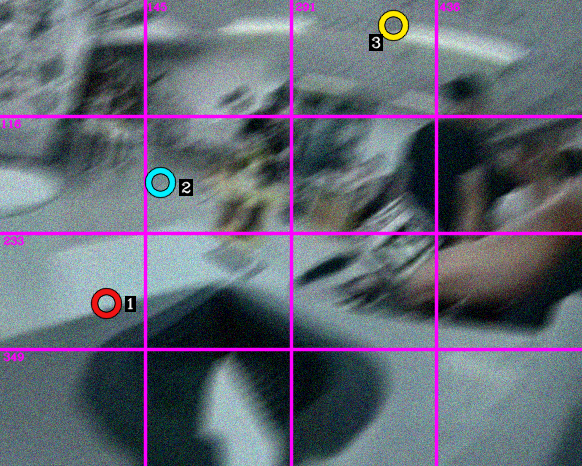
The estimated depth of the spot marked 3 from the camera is 2.4 m.
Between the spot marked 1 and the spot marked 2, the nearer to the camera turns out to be the spot marked 1.
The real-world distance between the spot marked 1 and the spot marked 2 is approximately 3.3 m.
